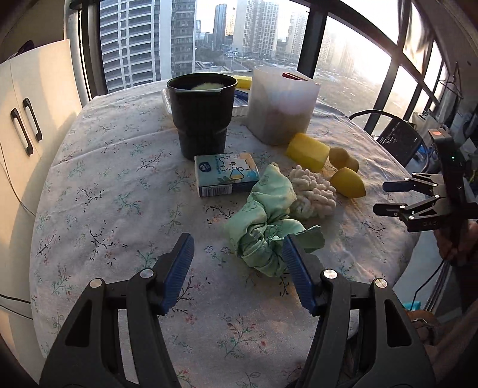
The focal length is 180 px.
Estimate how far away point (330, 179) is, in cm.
25.6
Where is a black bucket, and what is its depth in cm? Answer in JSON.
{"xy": [200, 113], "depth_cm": 18.9}
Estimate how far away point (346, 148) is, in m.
0.345
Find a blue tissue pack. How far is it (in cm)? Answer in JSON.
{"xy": [226, 174], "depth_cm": 21.5}
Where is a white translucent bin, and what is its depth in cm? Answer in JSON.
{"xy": [282, 104], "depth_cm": 25.0}
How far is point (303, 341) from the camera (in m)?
0.117
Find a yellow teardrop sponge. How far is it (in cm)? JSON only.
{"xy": [348, 182], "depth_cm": 22.7}
